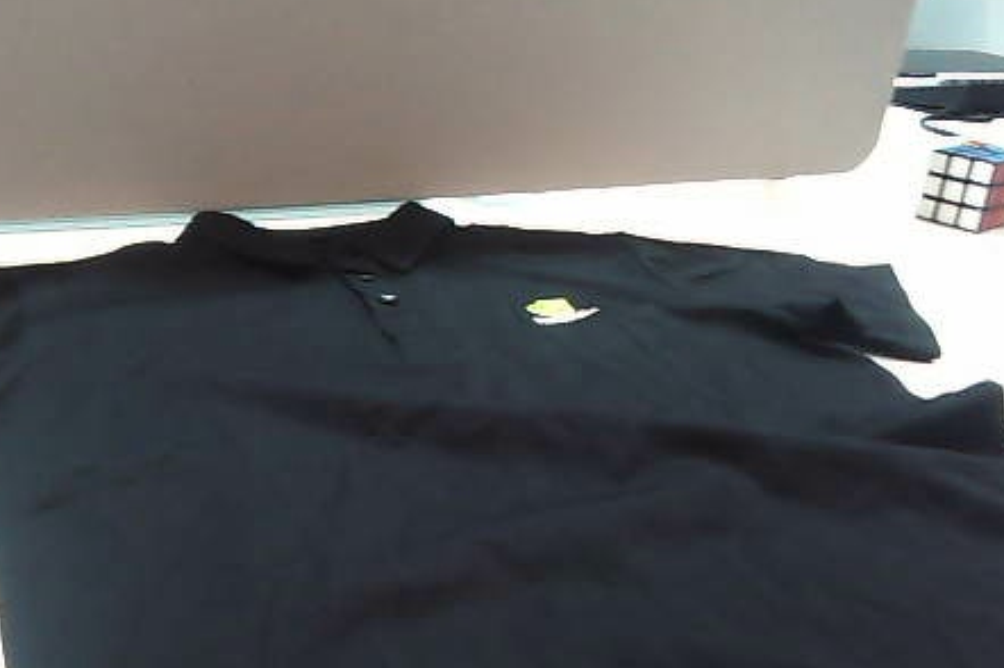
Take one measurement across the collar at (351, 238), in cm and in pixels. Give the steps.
True span ≈ 16.6 cm
Opposite edges: (212, 246), (441, 234)
Span in the image = √((441 − 212)² + (246 − 234)²) = 229 px
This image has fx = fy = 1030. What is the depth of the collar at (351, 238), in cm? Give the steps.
Depth = focal length × true span / span in the image = 1030 × 16.6 / 229 = 74.7 cm
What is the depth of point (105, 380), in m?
0.529
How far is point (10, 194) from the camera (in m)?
0.704
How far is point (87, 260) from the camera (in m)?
0.673
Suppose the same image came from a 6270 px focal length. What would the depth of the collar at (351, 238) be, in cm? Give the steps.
Depth = focal length × true span / span in the image = 6270 × 16.6 / 229 = 454.5 cm
